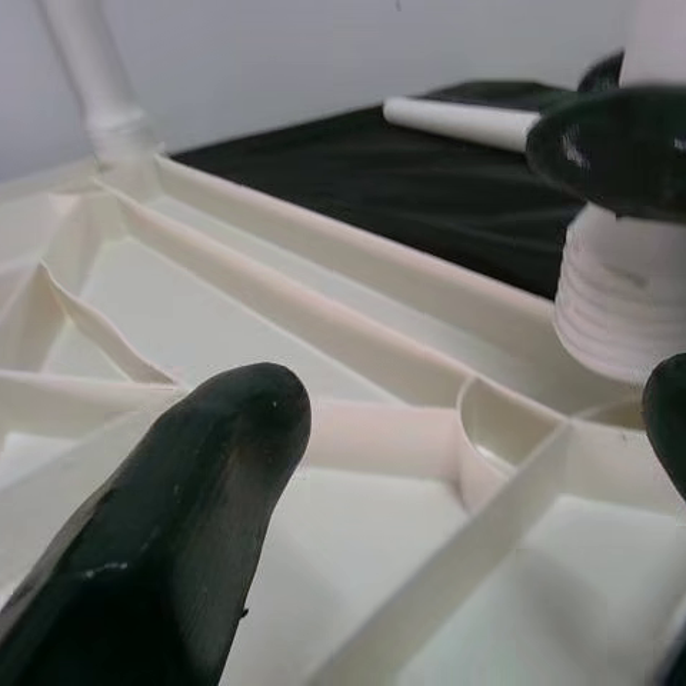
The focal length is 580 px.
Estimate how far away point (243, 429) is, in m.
0.078
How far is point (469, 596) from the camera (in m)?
0.145
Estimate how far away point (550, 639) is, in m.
0.135
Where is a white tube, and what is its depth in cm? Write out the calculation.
Location: (117, 127)
Edge pixels: (73, 85), (122, 66)
Span in the image = √((122 − 73)² + (85 − 66)²) = 53 px
Actual span ≈ 4.0 cm
Depth = focal length × actual span / span in the image = 580 × 4.0 / 53 = 43.8 cm
